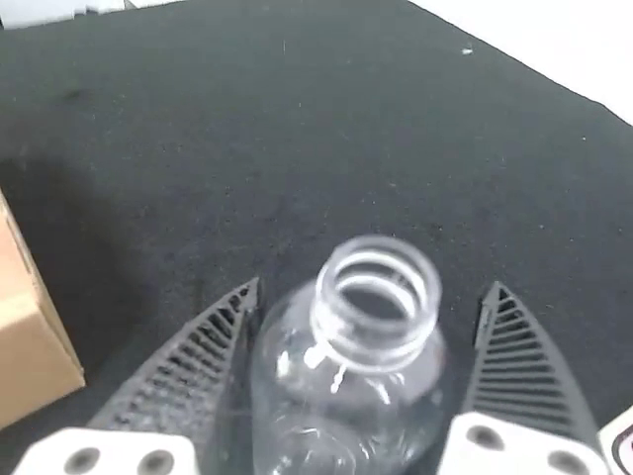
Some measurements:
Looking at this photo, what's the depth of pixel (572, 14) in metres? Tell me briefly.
Somewhere near 0.316 m.
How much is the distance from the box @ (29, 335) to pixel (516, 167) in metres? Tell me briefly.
Close to 0.256 m.
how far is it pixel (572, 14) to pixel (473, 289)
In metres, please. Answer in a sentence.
They're about 0.236 m apart.
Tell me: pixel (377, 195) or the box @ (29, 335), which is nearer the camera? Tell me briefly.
The box @ (29, 335), I think.
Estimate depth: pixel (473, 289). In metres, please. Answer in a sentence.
I'd say 0.210 m.
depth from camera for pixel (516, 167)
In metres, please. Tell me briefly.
Depth: 0.269 m.
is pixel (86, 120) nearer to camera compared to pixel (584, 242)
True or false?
false
